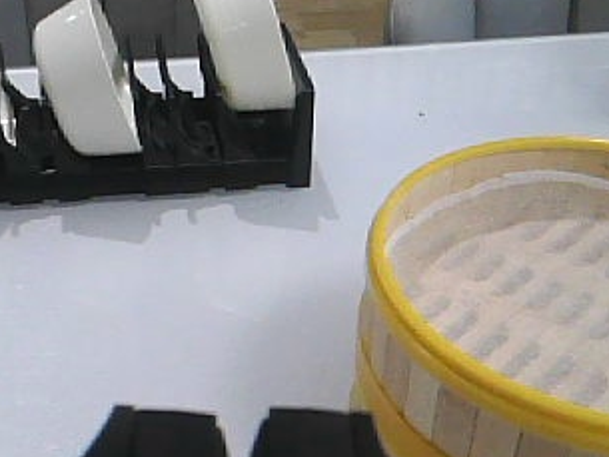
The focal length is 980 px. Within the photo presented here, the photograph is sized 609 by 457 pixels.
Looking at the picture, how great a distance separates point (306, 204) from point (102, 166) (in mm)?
146

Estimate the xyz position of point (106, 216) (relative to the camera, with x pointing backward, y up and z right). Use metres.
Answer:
(-0.671, 0.008, -0.137)

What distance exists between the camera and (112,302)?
0.594 m

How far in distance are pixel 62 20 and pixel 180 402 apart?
0.281m

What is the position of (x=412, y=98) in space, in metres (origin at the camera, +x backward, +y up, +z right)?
(-0.835, 0.109, 0.090)

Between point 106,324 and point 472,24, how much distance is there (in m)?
0.613

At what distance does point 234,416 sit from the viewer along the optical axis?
0.522 metres

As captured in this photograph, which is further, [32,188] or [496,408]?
[32,188]

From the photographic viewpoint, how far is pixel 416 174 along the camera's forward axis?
1.475 feet

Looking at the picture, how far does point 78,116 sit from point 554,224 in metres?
0.321

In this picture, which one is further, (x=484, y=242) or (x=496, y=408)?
(x=484, y=242)

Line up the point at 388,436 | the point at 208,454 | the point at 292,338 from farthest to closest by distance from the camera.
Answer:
1. the point at 292,338
2. the point at 388,436
3. the point at 208,454

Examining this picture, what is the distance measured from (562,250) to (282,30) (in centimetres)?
29.6

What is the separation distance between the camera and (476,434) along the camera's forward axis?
387 millimetres

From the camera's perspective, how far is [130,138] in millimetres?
670

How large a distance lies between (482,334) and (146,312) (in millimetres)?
226

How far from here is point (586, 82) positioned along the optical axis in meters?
0.872

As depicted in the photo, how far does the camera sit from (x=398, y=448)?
42.9 cm

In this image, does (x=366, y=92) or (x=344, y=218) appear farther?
(x=366, y=92)

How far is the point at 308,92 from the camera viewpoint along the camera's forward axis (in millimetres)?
678

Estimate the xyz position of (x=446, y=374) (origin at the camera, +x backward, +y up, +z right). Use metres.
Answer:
(-0.385, -0.057, 0.055)

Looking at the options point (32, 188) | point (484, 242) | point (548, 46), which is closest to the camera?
point (484, 242)

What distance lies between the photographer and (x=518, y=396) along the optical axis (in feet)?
1.201
